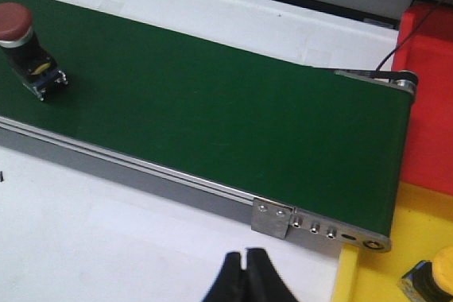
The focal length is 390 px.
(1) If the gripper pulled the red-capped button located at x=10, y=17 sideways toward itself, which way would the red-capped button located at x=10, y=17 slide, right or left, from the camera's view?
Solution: right
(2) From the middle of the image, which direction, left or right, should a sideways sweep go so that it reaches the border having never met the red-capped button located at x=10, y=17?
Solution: right
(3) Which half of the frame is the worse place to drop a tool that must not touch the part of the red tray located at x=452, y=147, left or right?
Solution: right
